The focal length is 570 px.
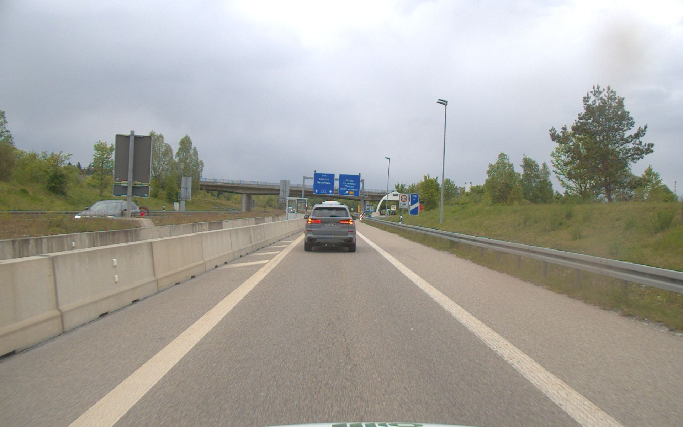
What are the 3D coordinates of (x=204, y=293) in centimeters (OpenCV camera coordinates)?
(-262, 145, 1056)

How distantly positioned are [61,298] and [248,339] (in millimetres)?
2319

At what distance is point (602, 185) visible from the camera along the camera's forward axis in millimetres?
38104

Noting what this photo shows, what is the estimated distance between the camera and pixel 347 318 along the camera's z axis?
8260 mm

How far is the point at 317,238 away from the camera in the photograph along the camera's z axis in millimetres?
20696

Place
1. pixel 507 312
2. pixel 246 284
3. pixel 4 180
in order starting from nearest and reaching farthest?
pixel 507 312, pixel 246 284, pixel 4 180

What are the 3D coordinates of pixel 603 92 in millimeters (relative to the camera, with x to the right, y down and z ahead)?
(16230, -7087, 36328)

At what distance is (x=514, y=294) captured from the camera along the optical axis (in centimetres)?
1091

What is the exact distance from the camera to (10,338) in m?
5.81

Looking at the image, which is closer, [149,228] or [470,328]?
[470,328]

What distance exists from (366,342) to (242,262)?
1068 centimetres

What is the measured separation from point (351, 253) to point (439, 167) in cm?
2255

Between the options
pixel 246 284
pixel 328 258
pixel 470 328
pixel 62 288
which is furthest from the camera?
pixel 328 258

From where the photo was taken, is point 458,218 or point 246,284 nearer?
point 246,284

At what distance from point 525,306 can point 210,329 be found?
5.27 metres

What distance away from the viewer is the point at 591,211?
92.2 feet

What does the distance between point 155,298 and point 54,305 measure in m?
3.01

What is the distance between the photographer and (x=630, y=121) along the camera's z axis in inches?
1396

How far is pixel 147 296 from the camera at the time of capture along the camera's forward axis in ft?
31.8

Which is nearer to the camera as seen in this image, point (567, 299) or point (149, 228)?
point (567, 299)

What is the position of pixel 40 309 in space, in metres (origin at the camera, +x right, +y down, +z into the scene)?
(-3.41, 1.05, 6.40)

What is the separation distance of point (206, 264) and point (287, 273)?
195 centimetres

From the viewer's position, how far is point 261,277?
13.1 meters
